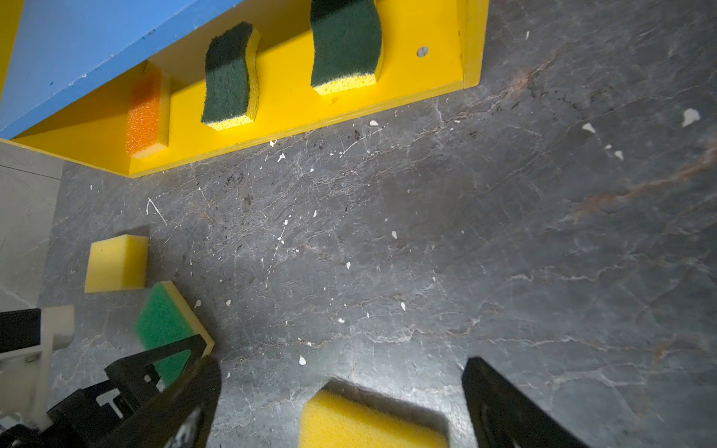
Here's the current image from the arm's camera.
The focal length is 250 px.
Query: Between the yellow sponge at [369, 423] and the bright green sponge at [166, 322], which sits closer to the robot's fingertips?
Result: the yellow sponge
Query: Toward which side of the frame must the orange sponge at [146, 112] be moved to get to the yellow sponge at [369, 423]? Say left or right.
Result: right
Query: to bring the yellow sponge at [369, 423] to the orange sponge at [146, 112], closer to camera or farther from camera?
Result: farther
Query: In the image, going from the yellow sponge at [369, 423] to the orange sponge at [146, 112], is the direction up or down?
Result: up
